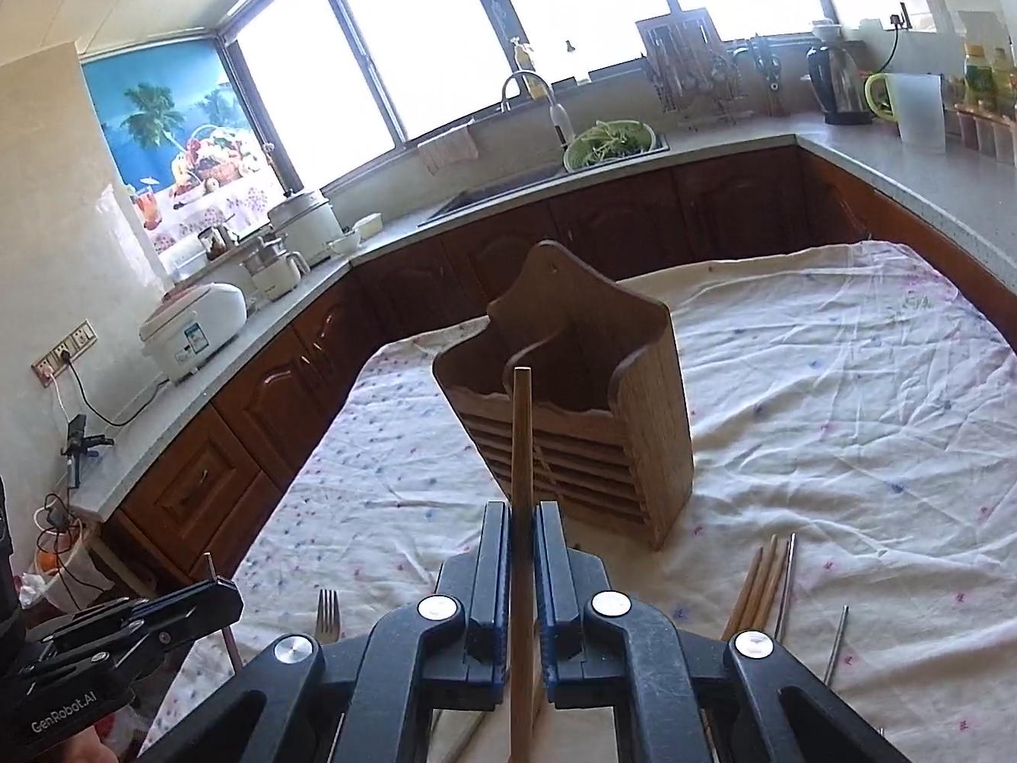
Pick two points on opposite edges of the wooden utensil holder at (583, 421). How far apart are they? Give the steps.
True size ≈ 17.6 cm
Opposite edges: (474, 335), (693, 460)
Size in the image = sqrt((693 - 474)^2 + (460 - 335)^2) = 252 px
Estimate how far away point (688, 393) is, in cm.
39.6
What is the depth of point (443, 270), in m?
1.416
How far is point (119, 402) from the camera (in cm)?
112.5
